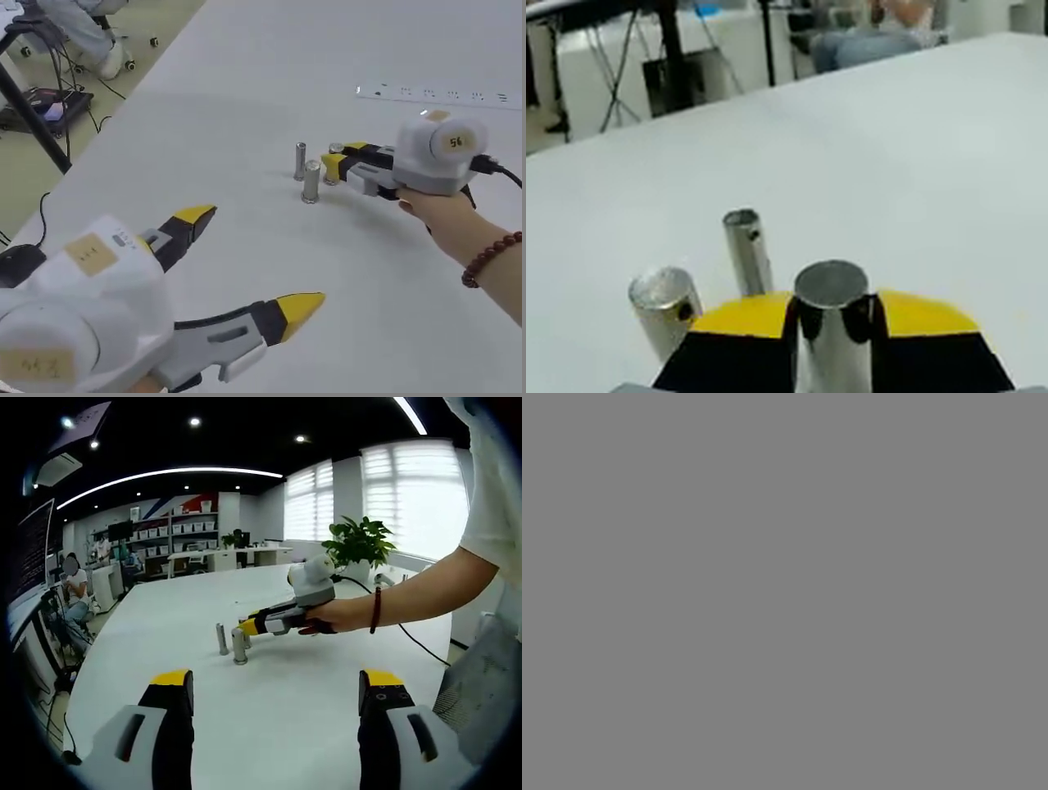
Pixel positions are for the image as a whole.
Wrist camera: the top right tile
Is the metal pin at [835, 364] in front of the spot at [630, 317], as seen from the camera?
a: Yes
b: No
a: Yes
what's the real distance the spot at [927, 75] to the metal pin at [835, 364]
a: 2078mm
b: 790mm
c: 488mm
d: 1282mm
c: 488mm
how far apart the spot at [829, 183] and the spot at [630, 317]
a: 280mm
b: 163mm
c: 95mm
b: 163mm
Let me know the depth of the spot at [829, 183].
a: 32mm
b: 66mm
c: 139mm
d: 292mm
d: 292mm
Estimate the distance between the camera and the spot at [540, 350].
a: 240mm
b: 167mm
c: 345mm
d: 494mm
b: 167mm
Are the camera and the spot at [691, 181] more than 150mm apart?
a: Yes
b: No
a: Yes
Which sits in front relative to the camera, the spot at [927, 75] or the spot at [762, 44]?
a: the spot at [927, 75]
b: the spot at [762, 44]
a: the spot at [927, 75]
